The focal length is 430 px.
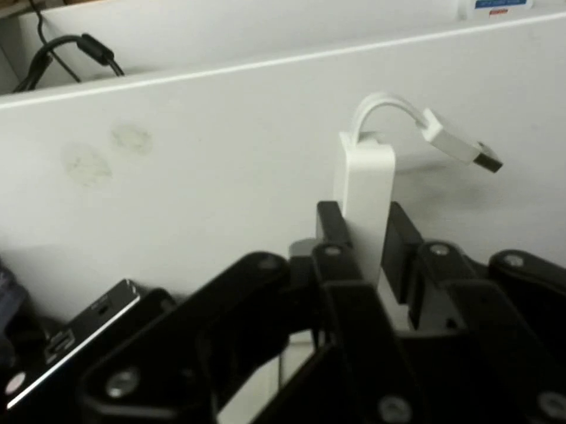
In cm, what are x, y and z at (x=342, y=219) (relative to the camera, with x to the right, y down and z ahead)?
(2.1, 0.3, 15.4)

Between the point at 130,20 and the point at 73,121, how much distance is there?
0.33m

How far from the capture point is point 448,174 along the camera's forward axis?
0.21m

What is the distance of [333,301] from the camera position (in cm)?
9.5

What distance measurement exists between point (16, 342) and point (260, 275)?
7.15 inches

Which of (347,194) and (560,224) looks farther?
(560,224)

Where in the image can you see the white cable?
(370,171)

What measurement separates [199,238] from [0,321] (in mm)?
106

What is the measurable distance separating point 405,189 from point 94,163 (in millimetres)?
151

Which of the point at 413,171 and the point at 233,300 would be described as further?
the point at 413,171

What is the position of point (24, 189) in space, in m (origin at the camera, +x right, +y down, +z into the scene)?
(-0.128, -0.011, 0.218)

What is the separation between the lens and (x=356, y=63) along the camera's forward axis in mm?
181

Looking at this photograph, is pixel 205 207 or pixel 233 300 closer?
pixel 233 300

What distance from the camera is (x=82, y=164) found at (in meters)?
0.21

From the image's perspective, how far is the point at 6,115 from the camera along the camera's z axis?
199 millimetres

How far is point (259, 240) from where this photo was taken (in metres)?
0.23

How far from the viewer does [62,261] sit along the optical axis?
0.24m

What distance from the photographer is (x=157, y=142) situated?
20.2 centimetres
